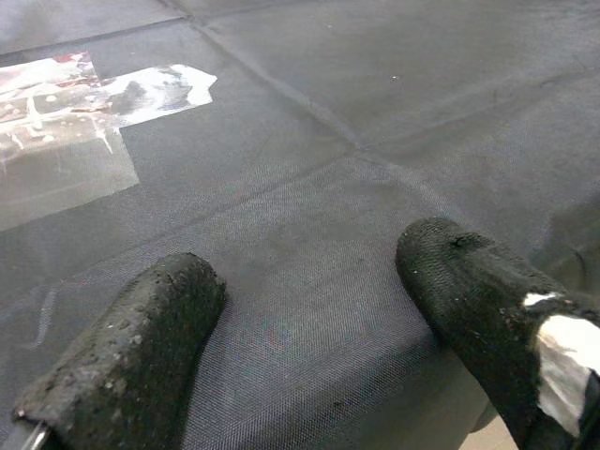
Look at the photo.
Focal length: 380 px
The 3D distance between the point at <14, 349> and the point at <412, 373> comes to 10.0 cm.
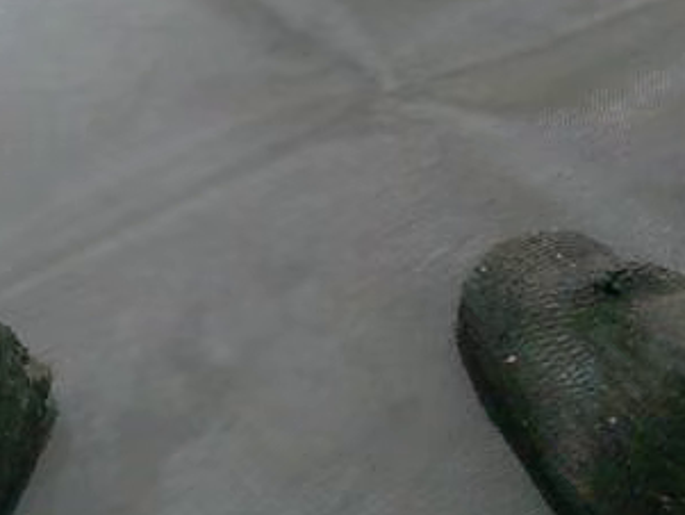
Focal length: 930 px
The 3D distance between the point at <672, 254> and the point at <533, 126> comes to 3.0 cm.
